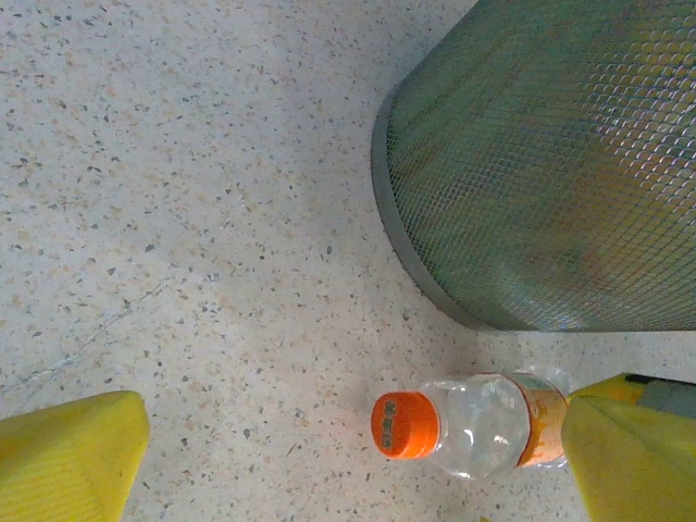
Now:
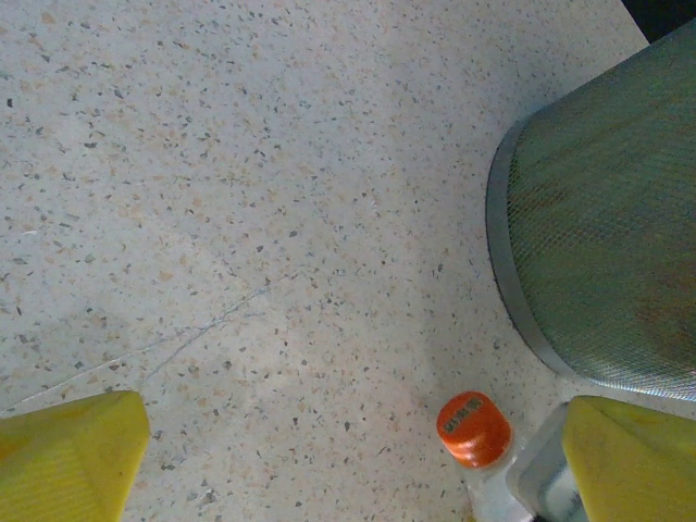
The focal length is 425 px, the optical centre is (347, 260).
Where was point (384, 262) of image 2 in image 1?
[263, 257]
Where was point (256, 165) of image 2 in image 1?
[91, 183]
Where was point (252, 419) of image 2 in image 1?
hidden
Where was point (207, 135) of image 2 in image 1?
[23, 161]
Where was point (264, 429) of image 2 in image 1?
[149, 457]
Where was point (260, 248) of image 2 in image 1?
[112, 270]
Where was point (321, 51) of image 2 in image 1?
[152, 47]
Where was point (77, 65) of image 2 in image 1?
out of view
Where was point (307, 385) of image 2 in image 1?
[192, 402]
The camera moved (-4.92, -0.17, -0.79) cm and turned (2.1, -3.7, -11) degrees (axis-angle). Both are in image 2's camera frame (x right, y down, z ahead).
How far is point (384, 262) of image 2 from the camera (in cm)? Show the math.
Match in image 1: (263, 257)
Lens distortion: small
Corrected for the turn = (263, 257) rotated by (-2.1, 3.7, 11) degrees = (292, 259)
Parallax in x = 292 - 384 = -92 px
Pixels from centre = 292 - 347 = -55 px
Depth = (focal length * move right - pixels from centre * move ahead) / parallax = (425 * (-4.92) - (-55) * (-0.79)) / (-92) = (-2091 - 43.45) / (-92) = -2134.45 / (-92) = 23.2 cm
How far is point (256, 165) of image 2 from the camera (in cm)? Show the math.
Match in image 1: (91, 183)
Lens distortion: small
Corrected for the turn = (91, 183) rotated by (-2.1, 3.7, 11) degrees = (146, 158)
Parallax in x = 146 - 256 = -110 px
Pixels from centre = 146 - 347 = -201 px
Depth = (focal length * move right - pixels from centre * move ahead) / parallax = (425 * (-4.92) - (-201) * (-0.79)) / (-110) = (-2091 - 158.79) / (-110) = -2249.79 / (-110) = 20.5 cm
